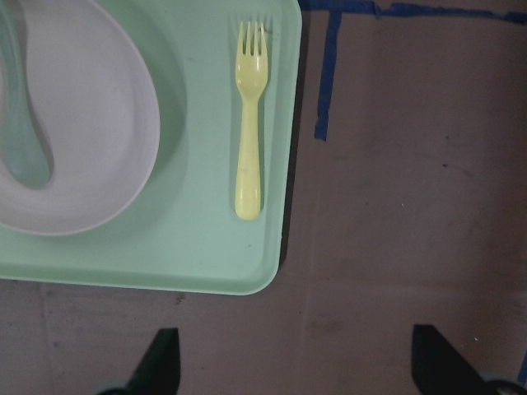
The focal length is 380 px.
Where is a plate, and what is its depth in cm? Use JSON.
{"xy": [92, 92], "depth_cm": 30.4}
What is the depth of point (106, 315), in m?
0.371
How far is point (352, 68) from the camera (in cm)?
30.2
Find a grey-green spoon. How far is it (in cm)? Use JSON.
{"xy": [22, 147], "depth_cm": 30.6}
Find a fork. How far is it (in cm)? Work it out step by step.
Location: (251, 57)
Edges: (251, 23), (251, 220)
Size in pixels = 220 - 23 = 197 px
Actual size ≈ 16.0 cm
Depth = focal length * actual size / size in pixels = 380 * 16.0 / 197 = 30.9 cm
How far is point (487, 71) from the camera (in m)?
0.302
